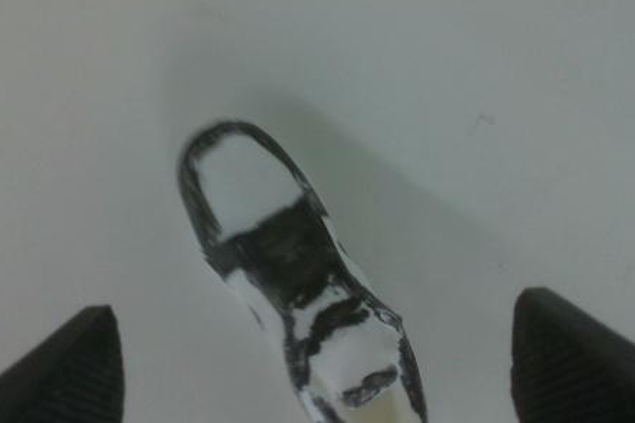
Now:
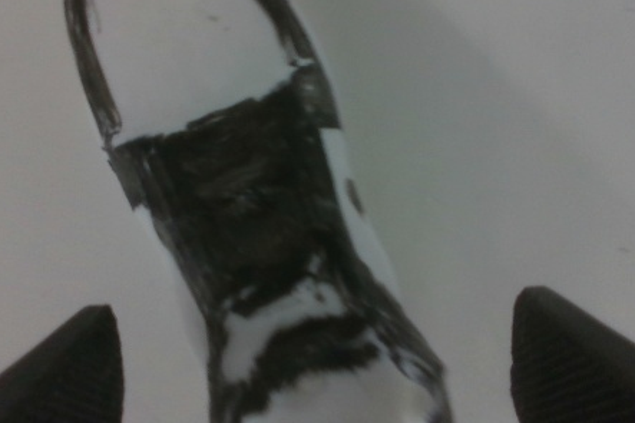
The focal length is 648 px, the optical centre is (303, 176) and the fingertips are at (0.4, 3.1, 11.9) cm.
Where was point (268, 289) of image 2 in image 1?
[310, 294]
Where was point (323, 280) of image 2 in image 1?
[336, 284]
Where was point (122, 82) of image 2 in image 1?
[220, 209]
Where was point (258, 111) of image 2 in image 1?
[290, 211]
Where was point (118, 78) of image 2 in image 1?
[218, 207]
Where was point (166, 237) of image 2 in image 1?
[254, 280]
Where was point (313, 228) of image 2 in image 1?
[326, 262]
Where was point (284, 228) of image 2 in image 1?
[312, 264]
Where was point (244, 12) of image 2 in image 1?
[276, 167]
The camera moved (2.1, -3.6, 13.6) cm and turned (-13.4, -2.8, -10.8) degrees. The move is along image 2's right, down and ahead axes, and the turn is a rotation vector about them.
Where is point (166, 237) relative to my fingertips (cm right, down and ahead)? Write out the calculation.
Same point in image 1: (254, 280)
Lens distortion: small
Corrected for the turn = (254, 280) rotated by (13.4, 2.8, 10.8) degrees = (282, 120)
Shift in y = 120 - 237 = -117 px
Pixels from centre = 120 - 176 = -56 px
Depth = (focal length · move down - pixels from centre · move ahead) / shift = (648 · (-3.6) - (-56) · 13.6) / (-117) = (-2332.8 - (-761.6)) / (-117) = -1571.2 / (-117) = 13.4 cm
Right of the camera = (x - centre x) · depth / focal length = (166 - 303) · 13.4 / 648 = -2.8 cm
Down from the camera = (y - centre y) · depth / focal length = (237 - 176) · 13.4 / 648 = 1.3 cm
From the fingertips = (right, down, depth) - fingertips = (-2.8, 1.3, 13.4) - (0.4, 3.1, 11.9) = (-3.2, -1.8, 1.5) cm
Would the fingertips close on that exact spot? no
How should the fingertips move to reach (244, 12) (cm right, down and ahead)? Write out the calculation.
Same point in image 1: (276, 167)
Lens distortion: small
Corrected for the turn = (276, 167) rotated by (13.4, 2.8, 10.8) degrees = (324, 11)
Shift in x = 324 - 244 = 80 px
Pixels from centre = 324 - 303 = 21 px
Depth = (focal length · move right - pixels from centre · move ahead) / shift = (648 · 2.1 - 21 · 13.6) / 80 = (1360.8 - 285.6) / 80 = 1075.2 / 80 = 13.4 cm
Right of the camera = (x - centre x) · depth / focal length = (244 - 303) · 13.4 / 648 = -1.2 cm
Down from the camera = (y - centre y) · depth / focal length = (12 - 176) · 13.4 / 648 = -3.4 cm
From the fingertips = (right, down, depth) - fingertips = (-1.2, -3.4, 13.4) - (0.4, 3.1, 11.9) = (-1.6, -6.5, 1.5) cm
Would the fingertips close on that exact spot? no
